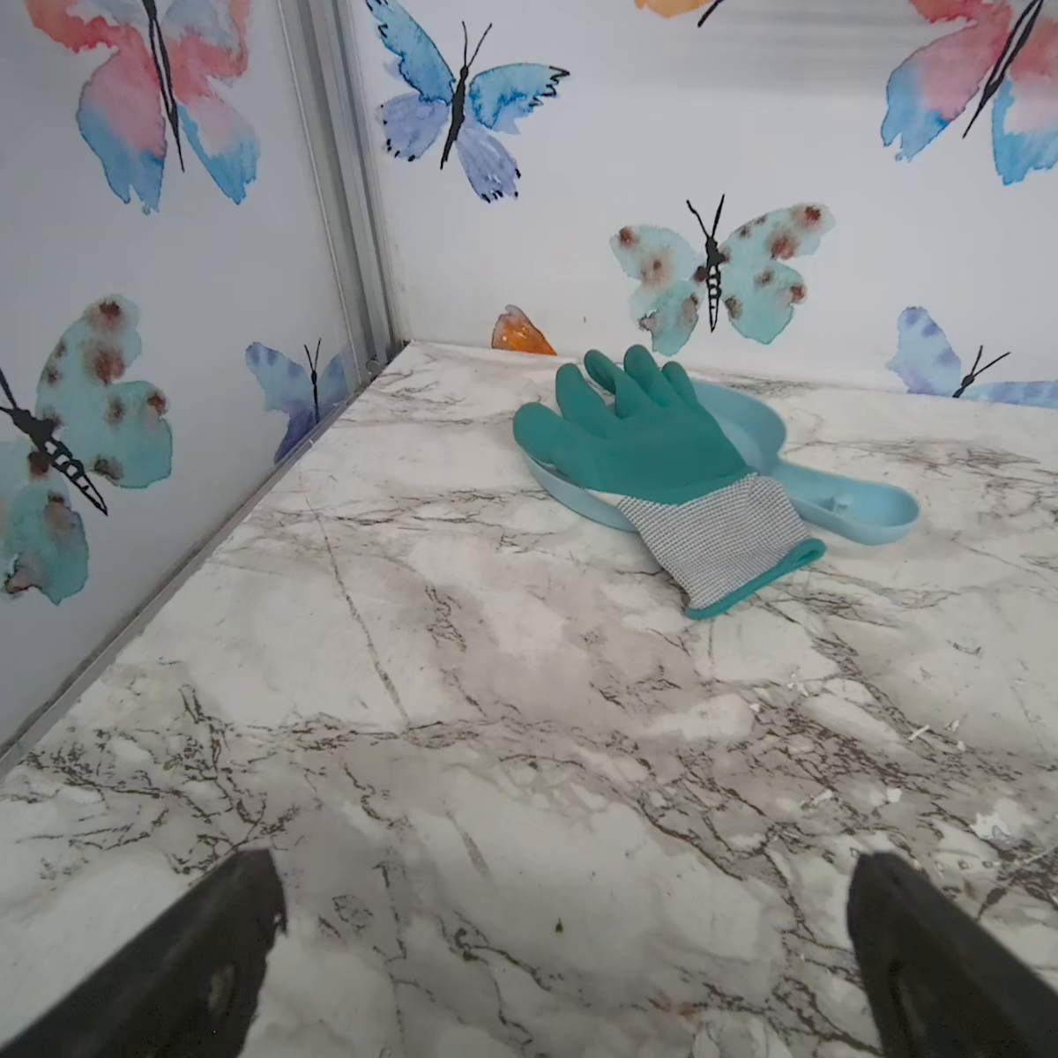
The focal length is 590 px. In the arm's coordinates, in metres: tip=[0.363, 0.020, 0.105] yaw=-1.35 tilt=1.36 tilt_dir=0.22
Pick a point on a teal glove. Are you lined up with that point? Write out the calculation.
Teal glove: at (718, 523)
Spot straight below the gripper: (550, 1055)
Error right in the image ≈ 0.074 m
Error up in the image ≈ 0.169 m
Image right, in the arm's axes = (cos(yaw), sin(yaw)) = (cos(-1.35), sin(-1.35)) = (0.219, -0.976)
Image up, in the arm's axes = (-sin(yaw), cos(yaw)) = (0.976, 0.219)
Move = error right × image right + error up × image up = 0.074 × (0.219, -0.976) + 0.169 × (0.976, 0.219) = (0.181, -0.035) m
New position = tip + move = (0.363, 0.020) + (0.181, -0.035) = (0.544, -0.015) m
Length of the move = √(0.181² + (-0.035)²) = 0.184 m
Lined up (within 0.02 m)? 0.184 ≥ 0.02, so no
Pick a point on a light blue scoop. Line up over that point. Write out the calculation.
Light blue scoop: at (870, 512)
Spot straight below the gripper: (550, 1055)
Error right in the image ≈ 0.142 m
Error up in the image ≈ 0.172 m
Image right, in the arm's axes = (cos(yaw), sin(yaw)) = (cos(-1.35), sin(-1.35)) = (0.219, -0.976)
Image up, in the arm's axes = (-sin(yaw), cos(yaw)) = (0.976, 0.219)
Move = error right × image right + error up × image up = 0.142 × (0.219, -0.976) + 0.172 × (0.976, 0.219) = (0.199, -0.101) m
New position = tip + move = (0.363, 0.020) + (0.199, -0.101) = (0.562, -0.081) m
Length of the move = √(0.199² + (-0.101)²) = 0.223 m
Lined up before the move (within 0.02 m)? 0.223 ≥ 0.02, so no
